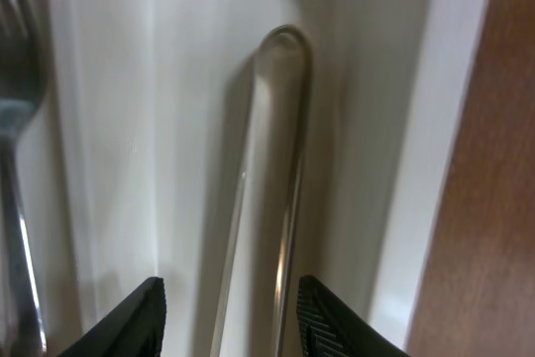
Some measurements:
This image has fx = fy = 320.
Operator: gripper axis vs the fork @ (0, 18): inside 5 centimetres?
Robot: Nope
